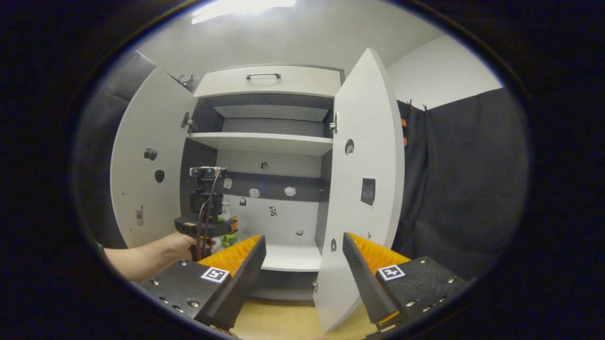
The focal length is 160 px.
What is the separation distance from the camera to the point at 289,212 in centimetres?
68.4

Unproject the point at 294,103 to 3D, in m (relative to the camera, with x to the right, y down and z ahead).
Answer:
(-0.030, -0.275, 0.473)

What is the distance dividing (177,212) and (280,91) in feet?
1.757

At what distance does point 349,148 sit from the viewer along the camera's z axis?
0.286m

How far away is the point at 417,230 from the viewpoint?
2.511 ft

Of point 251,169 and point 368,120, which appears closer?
point 368,120

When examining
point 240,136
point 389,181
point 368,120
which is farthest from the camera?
point 240,136

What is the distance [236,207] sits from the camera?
66.2 cm

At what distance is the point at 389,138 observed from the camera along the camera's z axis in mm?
157

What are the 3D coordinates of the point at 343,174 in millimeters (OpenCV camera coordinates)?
(85, 2, 313)

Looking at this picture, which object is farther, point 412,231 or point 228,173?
point 412,231

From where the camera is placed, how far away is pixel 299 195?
2.258ft

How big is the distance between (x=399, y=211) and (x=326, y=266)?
30.9cm

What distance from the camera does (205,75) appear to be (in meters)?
0.369

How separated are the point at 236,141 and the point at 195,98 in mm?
240

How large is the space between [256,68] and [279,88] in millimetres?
158

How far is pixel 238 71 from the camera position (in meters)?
0.388

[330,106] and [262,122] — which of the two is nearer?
[330,106]

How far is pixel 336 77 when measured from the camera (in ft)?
1.381

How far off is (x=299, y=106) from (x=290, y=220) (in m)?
0.563

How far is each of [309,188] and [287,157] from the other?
192 millimetres

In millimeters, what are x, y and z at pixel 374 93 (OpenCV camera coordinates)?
(108, -140, 183)

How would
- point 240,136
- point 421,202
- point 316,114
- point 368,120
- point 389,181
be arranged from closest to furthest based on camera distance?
point 389,181 → point 368,120 → point 240,136 → point 316,114 → point 421,202
